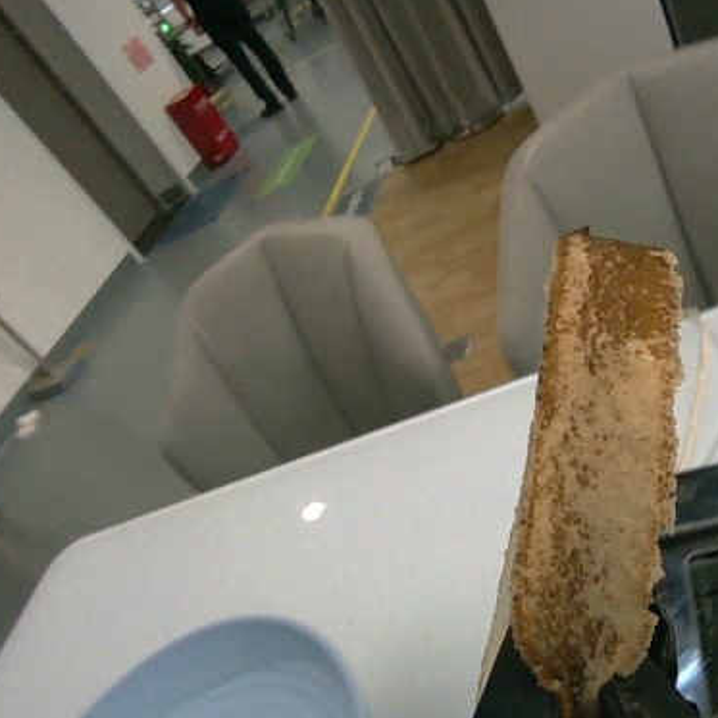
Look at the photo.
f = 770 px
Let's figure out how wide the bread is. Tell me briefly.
About 1.7 centimeters.
